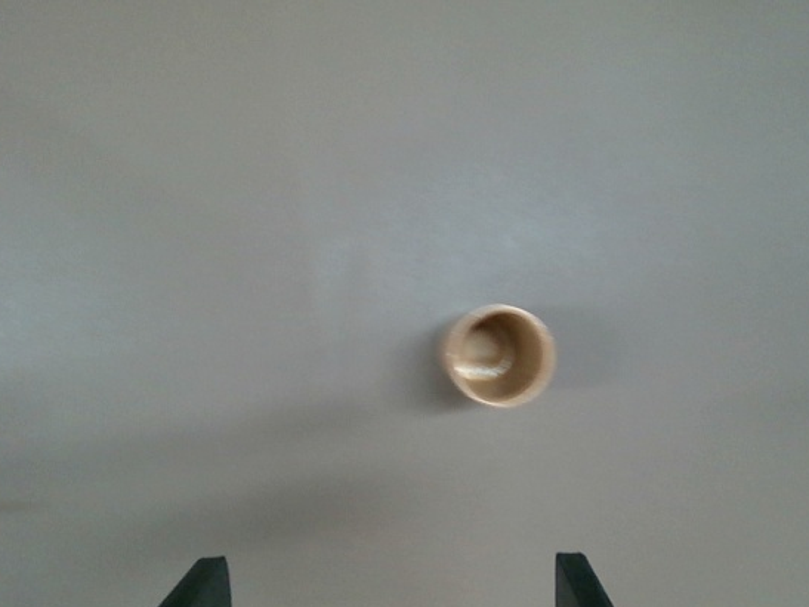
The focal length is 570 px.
Verify: TCP axis passes within 5 centimetres of the cylinder @ column 499, row 356.
A. No
B. Yes
A
Moving forward 90 centimetres along where it's aimed, does the hand stay short of the cylinder @ column 499, row 356?
A. Yes
B. No
B
